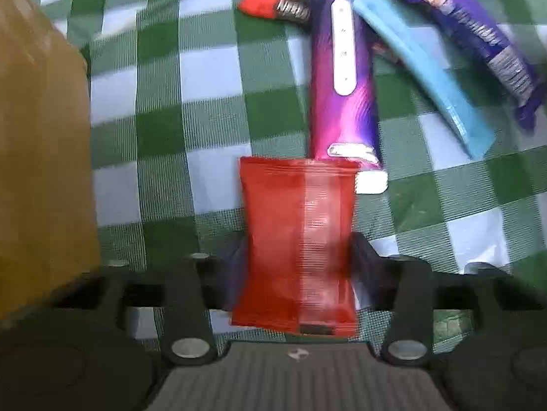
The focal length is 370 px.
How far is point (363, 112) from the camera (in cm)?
17.1
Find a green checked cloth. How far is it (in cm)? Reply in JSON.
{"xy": [162, 67], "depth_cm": 18.6}
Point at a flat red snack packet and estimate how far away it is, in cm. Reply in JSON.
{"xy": [297, 216], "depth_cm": 14.5}
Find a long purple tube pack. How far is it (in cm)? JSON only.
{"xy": [343, 67], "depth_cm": 17.3}
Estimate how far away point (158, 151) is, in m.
0.17
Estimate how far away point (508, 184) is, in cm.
17.2
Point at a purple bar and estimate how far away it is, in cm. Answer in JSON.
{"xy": [475, 32], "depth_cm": 18.2}
